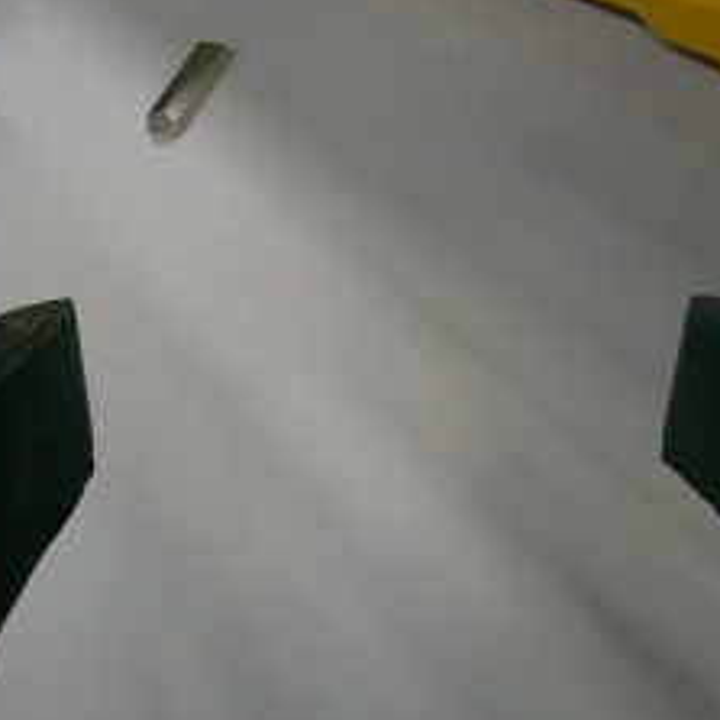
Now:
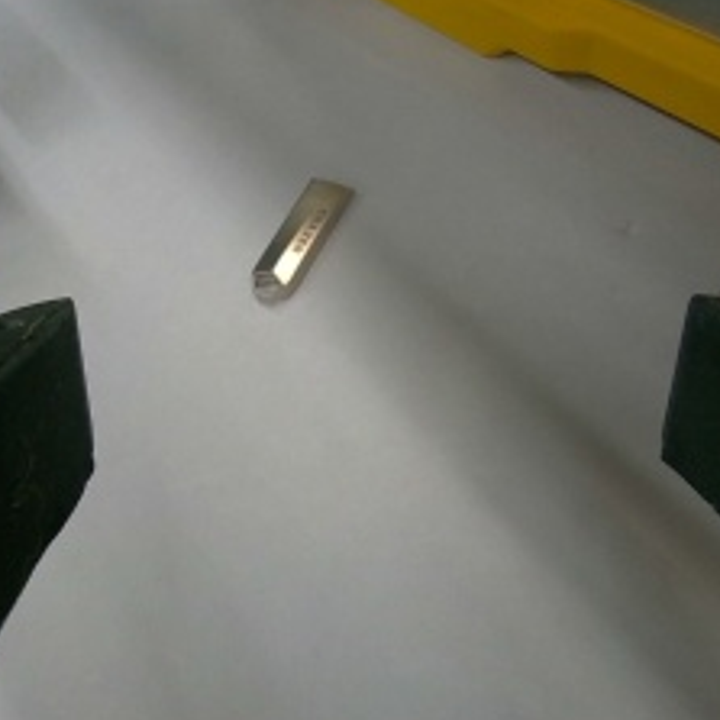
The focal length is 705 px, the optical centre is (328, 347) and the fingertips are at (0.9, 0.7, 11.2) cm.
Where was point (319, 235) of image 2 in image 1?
[204, 84]
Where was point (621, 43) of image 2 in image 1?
out of view
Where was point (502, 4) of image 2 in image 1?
out of view
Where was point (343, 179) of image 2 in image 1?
[226, 41]
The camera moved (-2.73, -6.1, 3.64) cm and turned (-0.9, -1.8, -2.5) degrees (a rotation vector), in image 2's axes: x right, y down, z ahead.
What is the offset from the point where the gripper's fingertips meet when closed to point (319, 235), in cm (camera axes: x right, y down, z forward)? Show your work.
Match in image 1: (204, 84)
Lens distortion: small
Corrected for the turn = (204, 84) rotated by (0.9, 1.8, 2.5) degrees = (238, 68)
Disparity in y = 68 - 235 = -167 px
Pixels from centre = 68 - 347 = -279 px
Depth = (focal length * move down - pixels from centre * move ahead) / disparity = (705 * (-6.1) - (-279) * 3.64) / (-167) = (-4300.5 - (-1015.56)) / (-167) = -3284.94 / (-167) = 19.7 cm
Right of the camera = (x - centre x) * depth / focal length = (319 - 328) * 19.7 / 705 = -0.3 cm
Down from the camera = (y - centre y) * depth / focal length = (235 - 347) * 19.7 / 705 = -3.1 cm
From the fingertips = (right, down, depth) - fingertips = (-0.3, -3.1, 19.7) - (0.9, 0.7, 11.2) = (-1.2, -3.8, 8.5) cm
Would closing now pinch that exact spot? no
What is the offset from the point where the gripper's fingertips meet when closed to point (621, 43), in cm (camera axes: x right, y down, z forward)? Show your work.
Match in image 1: out of view, so can't triangulate
Estimated depth ≈ 16.5 cm
Right of the camera = (x - centre x) * depth / focal length = (621 - 328) * 16.5 / 705 = 6.9 cm
Down from the camera = (y - centre y) * depth / focal length = (43 - 347) * 16.5 / 705 = -7.1 cm
From the fingertips = (right, down, depth) - fingertips = (6.9, -7.1, 16.5) - (0.9, 0.7, 11.2) = (6.0, -7.8, 5.3) cm
Would closing now pinch that exact spot? no
